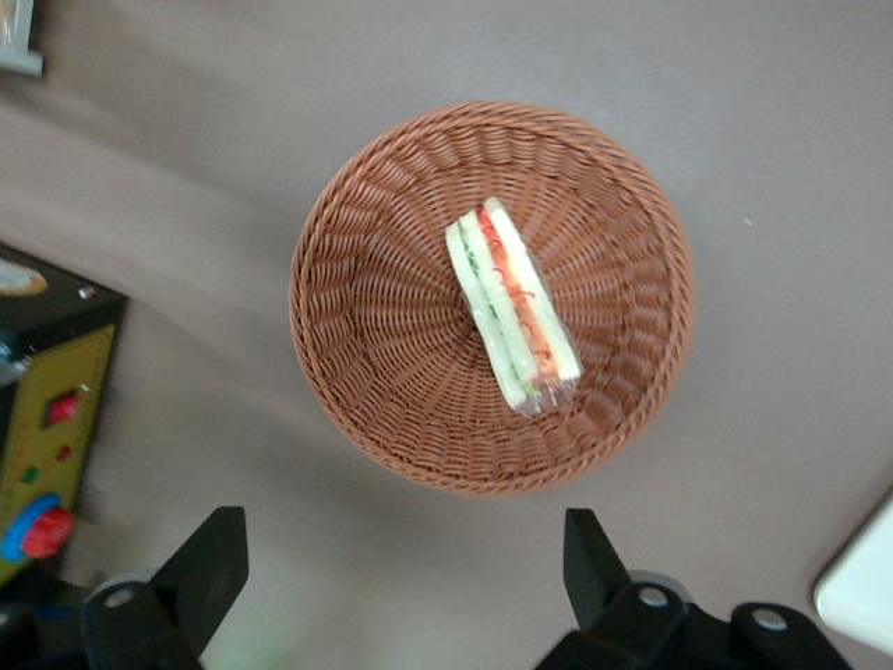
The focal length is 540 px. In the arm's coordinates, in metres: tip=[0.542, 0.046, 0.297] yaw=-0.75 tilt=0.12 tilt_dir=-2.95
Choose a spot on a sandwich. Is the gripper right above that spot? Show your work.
Sandwich: pixel (512, 311)
Going straight down, the gripper lands at: (458, 314)
Offset right in the image ≈ 0.040 m
Offset up in the image ≈ 0.021 m
Image right, in the arm's axes = (cos(yaw), sin(yaw)) = (cos(-0.75), sin(-0.75)) = (0.732, -0.682)
Image up, in the arm's axes = (-sin(yaw), cos(yaw)) = (0.682, 0.732)
Move = offset right · image right + offset up · image up = 0.040 · (0.732, -0.682) + 0.021 · (0.682, 0.732) = (0.044, -0.012) m
Target = tip + move = (0.542, 0.046) + (0.044, -0.012) = (0.586, 0.034) m
Length of the move = √(0.044² + (-0.012)²) = 0.046 m
Lined up (within 0.02 m)? 0.046 ≥ 0.02, so no
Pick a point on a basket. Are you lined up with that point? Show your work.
Basket: pixel (364, 351)
Going straight down, the gripper lands at: (458, 314)
Offset right in the image ≈ -0.079 m
Offset up in the image ≈ -0.033 m
Image right, in the arm's axes = (cos(yaw), sin(yaw)) = (cos(-0.75), sin(-0.75)) = (0.732, -0.682)
Image up, in the arm's axes = (-sin(yaw), cos(yaw)) = (0.682, 0.732)
Move = offset right · image right + offset up · image up = -0.079 · (0.732, -0.682) + (-0.033) · (0.682, 0.732) = (-0.080, 0.030) m
Target = tip + move = (0.542, 0.046) + (-0.080, 0.030) = (0.462, 0.076) m
Length of the move = √((-0.080)² + 0.030²) = 0.085 m
Lined up (within 0.02 m)? 0.085 ≥ 0.02, so no
